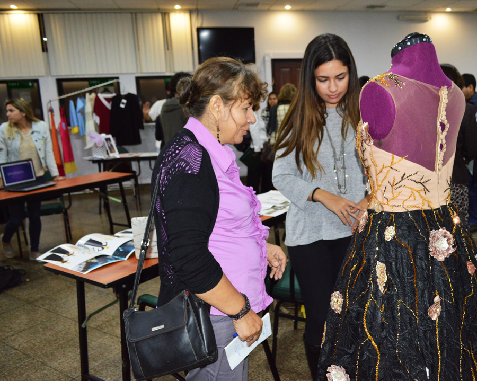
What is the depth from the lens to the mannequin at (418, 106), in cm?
109.5
